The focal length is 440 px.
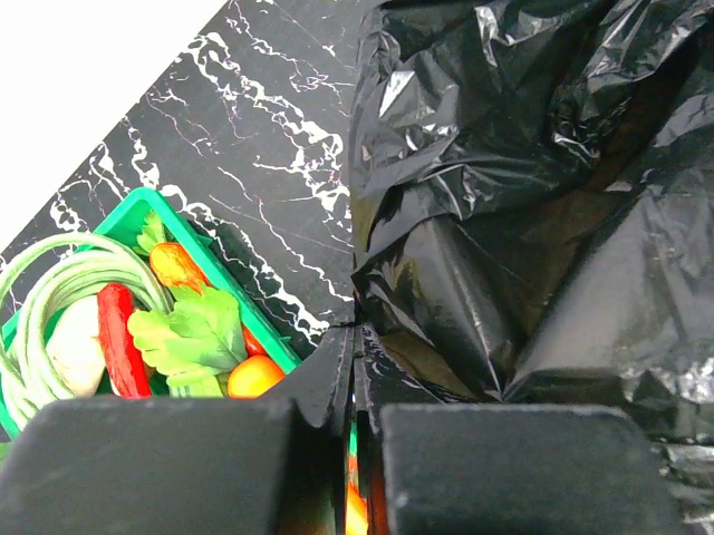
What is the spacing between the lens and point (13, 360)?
367 millimetres

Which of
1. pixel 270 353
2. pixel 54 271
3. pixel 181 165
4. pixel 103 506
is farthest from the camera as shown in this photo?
pixel 181 165

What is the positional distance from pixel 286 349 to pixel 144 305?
15.2 cm

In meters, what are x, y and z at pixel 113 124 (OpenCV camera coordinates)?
(-0.269, -0.161, 0.471)

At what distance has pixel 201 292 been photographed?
0.366 metres

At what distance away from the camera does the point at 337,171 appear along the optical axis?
1.349ft

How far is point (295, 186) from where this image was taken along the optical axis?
1.376ft

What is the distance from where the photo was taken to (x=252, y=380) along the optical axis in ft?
1.082

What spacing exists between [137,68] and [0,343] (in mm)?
293

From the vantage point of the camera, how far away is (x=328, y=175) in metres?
0.413

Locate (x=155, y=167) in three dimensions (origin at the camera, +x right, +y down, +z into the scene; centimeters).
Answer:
(-21.4, -11.0, 45.6)

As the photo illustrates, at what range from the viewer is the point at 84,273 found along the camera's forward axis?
1.267 ft

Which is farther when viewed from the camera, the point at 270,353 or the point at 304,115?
the point at 304,115

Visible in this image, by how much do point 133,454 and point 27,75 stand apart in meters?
0.487

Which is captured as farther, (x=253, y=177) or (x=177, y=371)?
(x=253, y=177)

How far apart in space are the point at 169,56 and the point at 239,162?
5.85 inches

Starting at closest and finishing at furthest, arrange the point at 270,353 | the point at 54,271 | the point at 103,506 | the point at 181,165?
the point at 103,506 < the point at 270,353 < the point at 54,271 < the point at 181,165

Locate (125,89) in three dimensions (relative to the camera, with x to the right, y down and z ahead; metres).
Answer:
(-0.245, -0.191, 0.452)

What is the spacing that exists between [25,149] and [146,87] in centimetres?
13.5

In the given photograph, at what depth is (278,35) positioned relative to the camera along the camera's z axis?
44.1 cm

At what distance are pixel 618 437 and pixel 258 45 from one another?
50.0 centimetres

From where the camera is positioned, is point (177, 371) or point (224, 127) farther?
point (224, 127)

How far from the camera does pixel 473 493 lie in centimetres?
2.3
